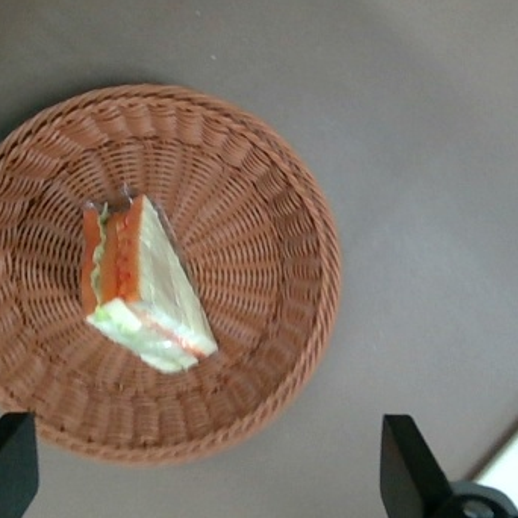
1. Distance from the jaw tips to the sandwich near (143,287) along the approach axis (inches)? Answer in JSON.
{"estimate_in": 8.1}
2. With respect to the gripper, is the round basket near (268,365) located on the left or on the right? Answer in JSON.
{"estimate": "right"}
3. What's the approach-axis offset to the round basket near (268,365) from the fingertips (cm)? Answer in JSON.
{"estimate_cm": 31.2}
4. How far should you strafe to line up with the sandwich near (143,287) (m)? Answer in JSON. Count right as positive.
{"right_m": -0.058}
